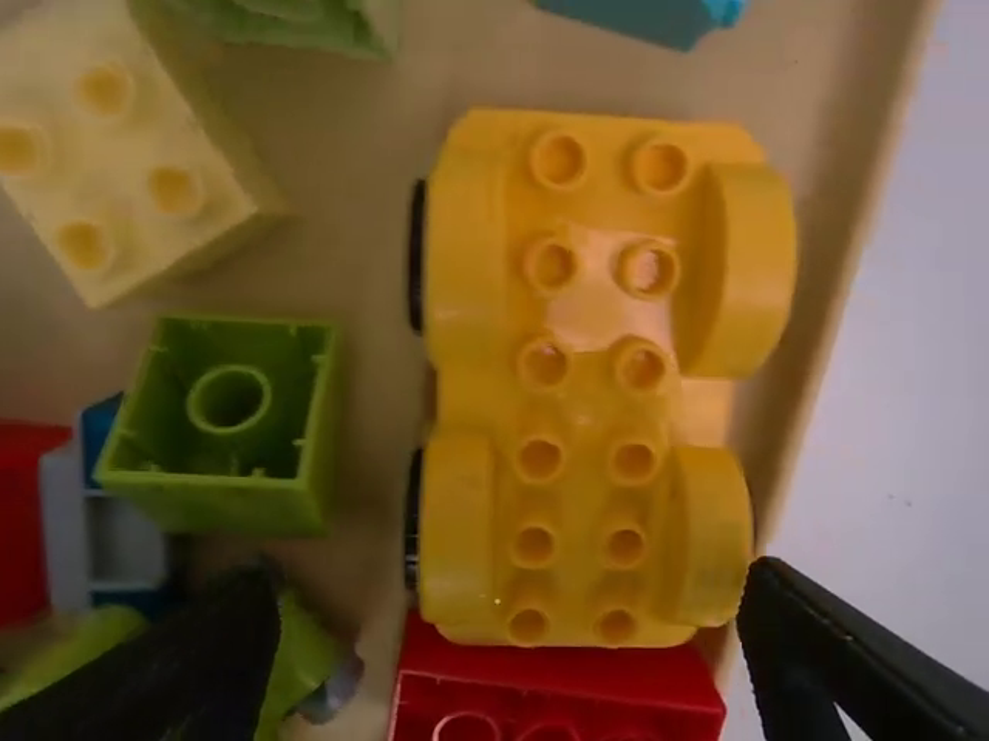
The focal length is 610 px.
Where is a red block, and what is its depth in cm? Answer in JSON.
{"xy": [557, 695], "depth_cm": 11.3}
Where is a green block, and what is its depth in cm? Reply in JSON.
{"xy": [226, 426], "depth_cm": 10.6}
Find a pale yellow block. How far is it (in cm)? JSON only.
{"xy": [132, 153], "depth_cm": 9.2}
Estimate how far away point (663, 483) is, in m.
0.102
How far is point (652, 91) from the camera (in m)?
0.112
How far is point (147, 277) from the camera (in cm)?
9.7
